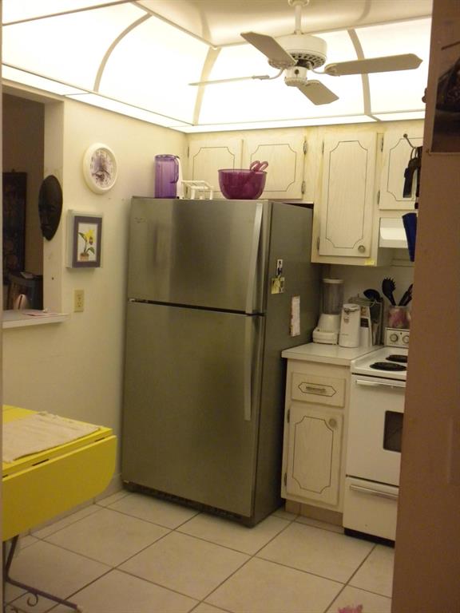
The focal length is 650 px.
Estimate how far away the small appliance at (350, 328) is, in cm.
370.0
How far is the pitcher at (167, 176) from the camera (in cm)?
369.5
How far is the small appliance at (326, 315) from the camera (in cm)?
380.0
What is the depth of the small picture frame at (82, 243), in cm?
334.5
